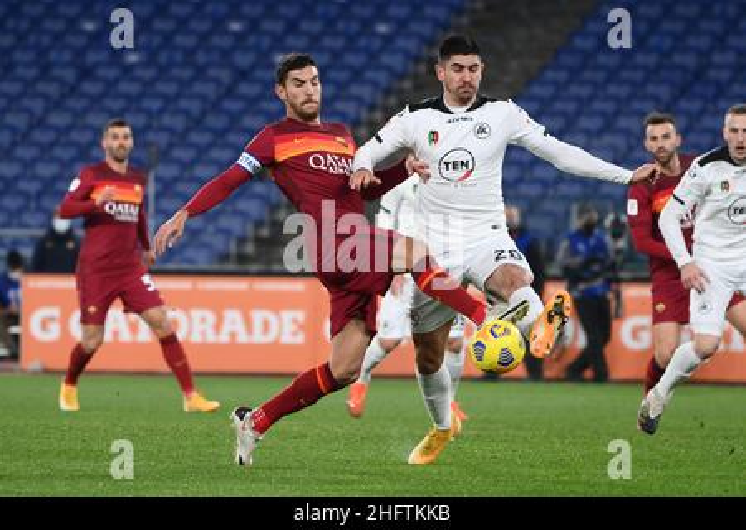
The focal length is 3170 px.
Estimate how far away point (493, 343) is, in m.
15.703
